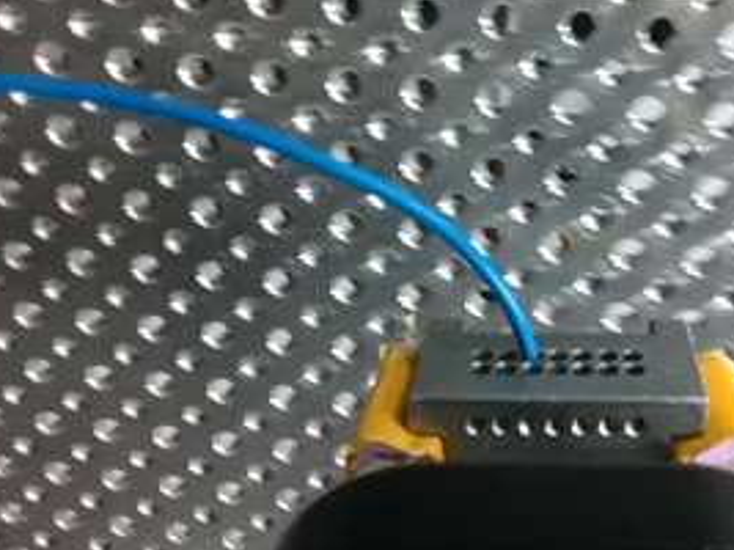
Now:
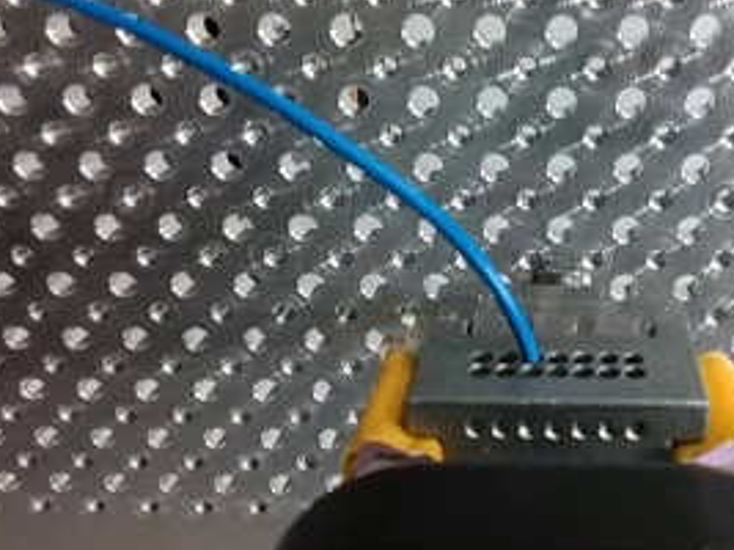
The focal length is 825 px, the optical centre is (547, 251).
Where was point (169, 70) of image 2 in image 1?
hidden
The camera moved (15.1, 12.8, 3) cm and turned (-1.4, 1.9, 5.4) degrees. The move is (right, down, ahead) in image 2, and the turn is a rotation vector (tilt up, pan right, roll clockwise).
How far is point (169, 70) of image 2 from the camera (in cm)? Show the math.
Same point in image 1: hidden, so can't triangulate
Depth: about 23.7 cm
